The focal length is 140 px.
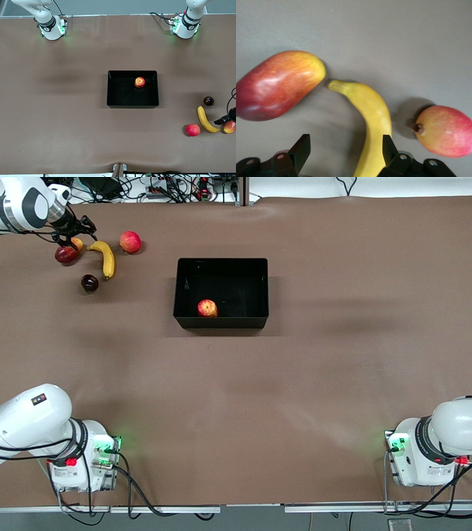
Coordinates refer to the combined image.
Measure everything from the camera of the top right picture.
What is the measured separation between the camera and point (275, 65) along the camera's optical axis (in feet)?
0.527

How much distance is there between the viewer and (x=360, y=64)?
0.226 m

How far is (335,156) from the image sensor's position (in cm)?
23.7

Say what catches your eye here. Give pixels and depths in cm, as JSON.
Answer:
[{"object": "mango", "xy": [278, 84], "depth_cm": 16.0}, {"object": "pinkish fruit", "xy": [446, 131], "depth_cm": 18.6}, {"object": "banana", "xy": [374, 121], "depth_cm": 20.0}]

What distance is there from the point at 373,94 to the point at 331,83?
0.204 feet

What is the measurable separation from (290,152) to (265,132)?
0.427 feet

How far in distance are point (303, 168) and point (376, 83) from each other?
7.19 inches

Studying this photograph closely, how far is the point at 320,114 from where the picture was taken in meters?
0.226

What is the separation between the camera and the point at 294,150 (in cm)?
12.0

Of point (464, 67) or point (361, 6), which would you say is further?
point (464, 67)

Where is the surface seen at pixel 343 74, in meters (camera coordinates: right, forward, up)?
(-0.018, 0.224, 0.024)

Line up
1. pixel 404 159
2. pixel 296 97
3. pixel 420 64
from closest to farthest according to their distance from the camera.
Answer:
1. pixel 404 159
2. pixel 296 97
3. pixel 420 64

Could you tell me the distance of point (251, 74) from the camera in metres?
0.159

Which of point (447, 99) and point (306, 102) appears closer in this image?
point (306, 102)

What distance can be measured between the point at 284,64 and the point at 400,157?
150 mm

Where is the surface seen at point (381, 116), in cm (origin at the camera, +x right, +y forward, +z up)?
(3.6, 19.8, -3.7)

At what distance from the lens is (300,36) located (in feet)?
0.684

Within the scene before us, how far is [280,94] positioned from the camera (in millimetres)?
163
